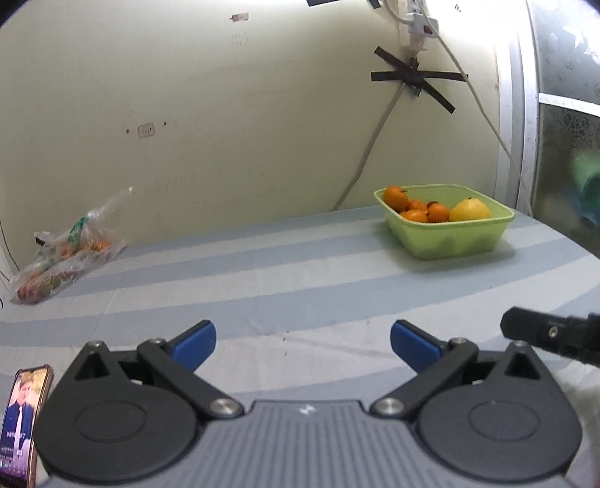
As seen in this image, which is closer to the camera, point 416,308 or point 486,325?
point 486,325

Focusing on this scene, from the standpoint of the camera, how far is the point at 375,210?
0.517m

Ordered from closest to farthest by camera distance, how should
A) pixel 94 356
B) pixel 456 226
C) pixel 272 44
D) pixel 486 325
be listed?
pixel 94 356, pixel 486 325, pixel 456 226, pixel 272 44

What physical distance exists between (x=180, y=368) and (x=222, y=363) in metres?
0.160

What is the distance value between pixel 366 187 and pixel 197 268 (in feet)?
1.155

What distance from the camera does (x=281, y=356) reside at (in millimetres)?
225

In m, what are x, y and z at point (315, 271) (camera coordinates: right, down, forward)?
(0.010, 0.017, 0.338)

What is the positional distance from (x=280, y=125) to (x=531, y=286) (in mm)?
458

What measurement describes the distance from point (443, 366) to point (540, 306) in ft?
0.826

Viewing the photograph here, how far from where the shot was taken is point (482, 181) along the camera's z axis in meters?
0.570

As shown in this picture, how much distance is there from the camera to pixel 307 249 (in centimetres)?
39.3

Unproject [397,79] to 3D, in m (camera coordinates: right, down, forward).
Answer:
(0.171, -0.339, 0.433)

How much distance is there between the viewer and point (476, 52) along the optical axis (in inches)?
16.16

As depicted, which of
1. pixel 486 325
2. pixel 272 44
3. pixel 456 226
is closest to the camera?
pixel 486 325

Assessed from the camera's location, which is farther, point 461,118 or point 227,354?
point 461,118

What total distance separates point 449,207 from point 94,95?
69.6 centimetres

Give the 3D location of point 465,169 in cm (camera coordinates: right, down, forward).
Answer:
(36.8, -20.5, 54.9)

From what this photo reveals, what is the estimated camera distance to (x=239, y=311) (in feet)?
0.932

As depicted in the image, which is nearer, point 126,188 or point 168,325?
point 168,325

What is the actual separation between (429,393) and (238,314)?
0.797 feet

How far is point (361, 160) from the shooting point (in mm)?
508

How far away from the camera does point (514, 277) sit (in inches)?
10.50

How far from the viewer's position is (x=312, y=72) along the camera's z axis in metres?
0.415
